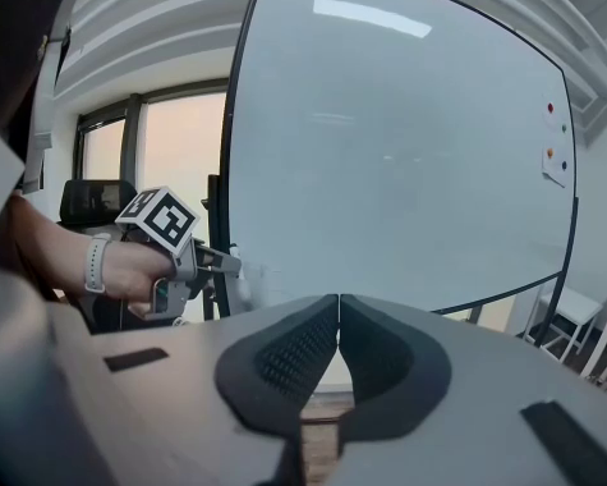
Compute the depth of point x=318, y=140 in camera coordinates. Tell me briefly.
From the lens, point x=318, y=140 is about 12.8 inches away.

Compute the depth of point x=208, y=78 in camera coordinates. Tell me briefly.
From the lens, point x=208, y=78 is about 36.4 inches away.

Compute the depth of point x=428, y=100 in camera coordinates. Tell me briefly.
From the lens, point x=428, y=100 is about 11.0 inches away.

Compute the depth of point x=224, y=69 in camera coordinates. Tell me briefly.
From the lens, point x=224, y=69 is about 32.7 inches away.

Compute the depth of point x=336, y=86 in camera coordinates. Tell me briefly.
From the lens, point x=336, y=86 is about 11.5 inches away.

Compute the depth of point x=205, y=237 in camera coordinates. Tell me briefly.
From the lens, point x=205, y=237 is about 51.8 inches away.

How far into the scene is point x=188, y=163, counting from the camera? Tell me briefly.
From the lens, point x=188, y=163 is about 46.9 inches away.

